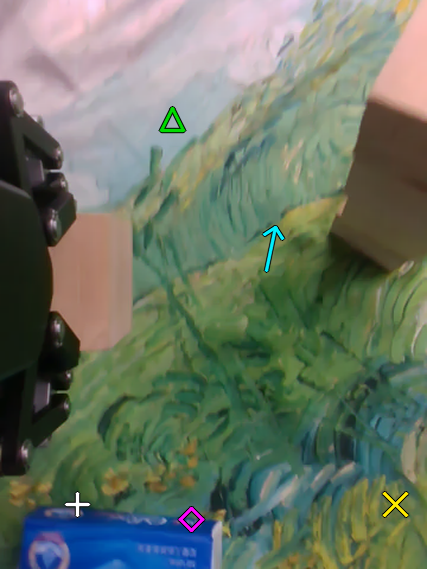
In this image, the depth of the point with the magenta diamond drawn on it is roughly 40.6 cm.
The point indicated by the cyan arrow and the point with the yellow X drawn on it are 22.9 cm apart.
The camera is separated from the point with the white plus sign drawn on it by 42.9 cm.
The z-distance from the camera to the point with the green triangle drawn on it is 46.5 cm.
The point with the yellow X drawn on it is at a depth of 39.3 cm.
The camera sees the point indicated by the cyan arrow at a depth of 43.7 cm.
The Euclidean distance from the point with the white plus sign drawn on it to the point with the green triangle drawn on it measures 32.8 cm.
